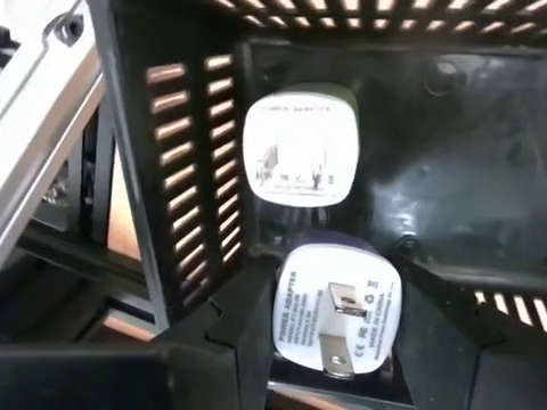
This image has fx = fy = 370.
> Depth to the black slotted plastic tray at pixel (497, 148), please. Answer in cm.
11.4 cm
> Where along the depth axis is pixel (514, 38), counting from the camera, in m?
0.094 m
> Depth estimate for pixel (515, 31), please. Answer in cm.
8.9 cm
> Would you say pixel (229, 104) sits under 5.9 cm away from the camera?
no
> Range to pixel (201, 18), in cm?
9.7 cm
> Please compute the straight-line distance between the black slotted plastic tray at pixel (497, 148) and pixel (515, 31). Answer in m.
0.038 m
